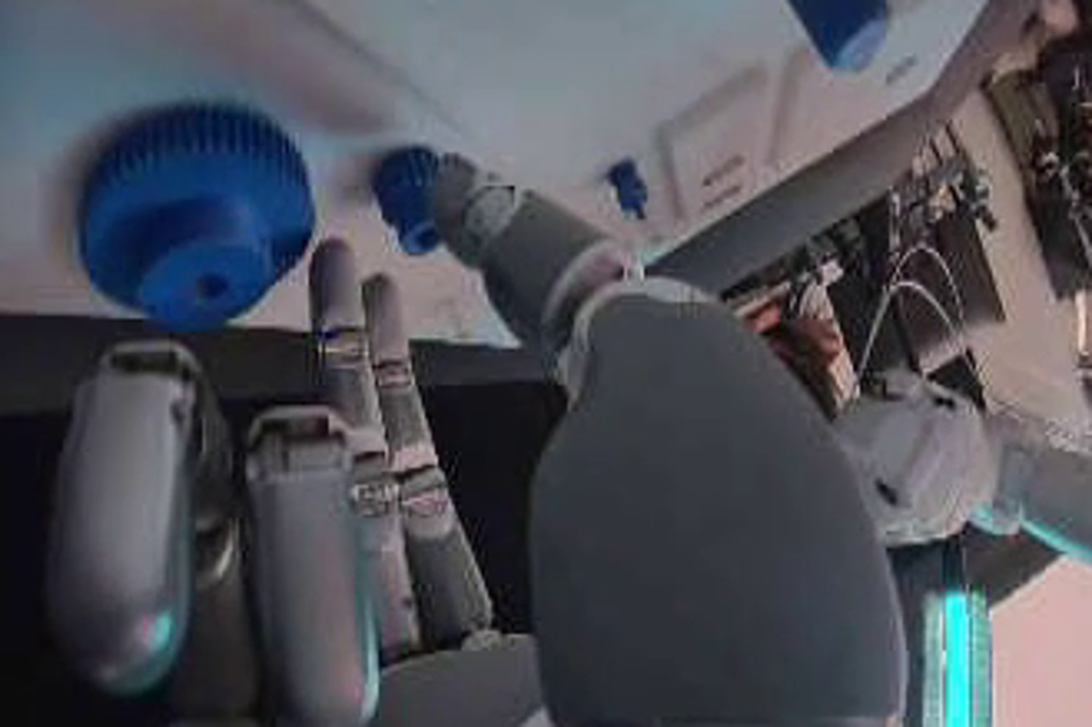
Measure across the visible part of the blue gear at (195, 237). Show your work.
Real size ≈ 4.5 cm
Opposite edges: (195, 104), (195, 326)
Apparent size = 326 - 104 = 222 px
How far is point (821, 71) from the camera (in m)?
0.147
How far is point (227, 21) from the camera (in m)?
0.063
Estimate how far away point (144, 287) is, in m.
0.081
